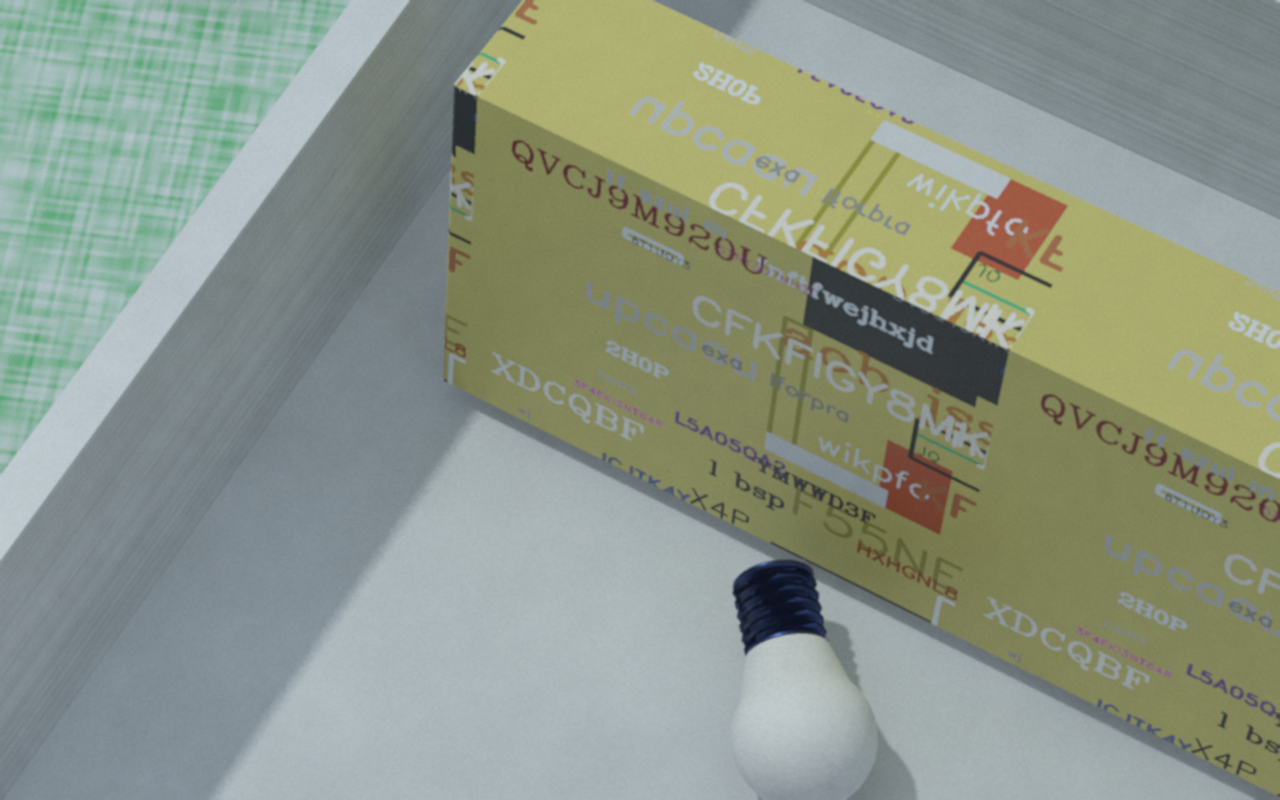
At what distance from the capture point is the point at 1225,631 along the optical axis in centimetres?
78.9

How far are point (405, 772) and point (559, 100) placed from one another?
0.138m

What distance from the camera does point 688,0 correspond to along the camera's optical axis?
3.017 ft

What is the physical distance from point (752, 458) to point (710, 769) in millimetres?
62

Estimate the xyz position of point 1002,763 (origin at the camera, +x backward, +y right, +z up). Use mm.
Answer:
(-828, 71, -71)

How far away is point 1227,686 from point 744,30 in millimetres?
198

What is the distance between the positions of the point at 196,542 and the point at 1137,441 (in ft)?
0.665

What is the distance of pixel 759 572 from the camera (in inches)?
32.52

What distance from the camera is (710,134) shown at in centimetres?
78.9

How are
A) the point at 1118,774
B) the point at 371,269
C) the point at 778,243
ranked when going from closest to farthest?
the point at 778,243 → the point at 1118,774 → the point at 371,269

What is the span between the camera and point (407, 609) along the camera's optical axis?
2.775ft

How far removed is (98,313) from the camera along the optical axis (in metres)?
0.885

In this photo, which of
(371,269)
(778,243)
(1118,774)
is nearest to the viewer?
(778,243)

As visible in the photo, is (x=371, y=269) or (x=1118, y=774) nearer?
(x=1118, y=774)

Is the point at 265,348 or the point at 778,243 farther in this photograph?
the point at 265,348

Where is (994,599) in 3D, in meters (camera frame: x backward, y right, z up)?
(-0.820, 0.069, -0.039)

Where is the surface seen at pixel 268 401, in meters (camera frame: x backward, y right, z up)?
(-0.861, -0.076, 0.000)

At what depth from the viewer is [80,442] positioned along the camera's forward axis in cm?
78.3

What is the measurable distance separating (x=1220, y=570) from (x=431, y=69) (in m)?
0.198

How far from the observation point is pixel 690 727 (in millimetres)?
832

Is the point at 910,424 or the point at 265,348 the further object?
the point at 265,348

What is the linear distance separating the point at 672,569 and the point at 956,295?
10.9 centimetres

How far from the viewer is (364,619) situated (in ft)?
2.772
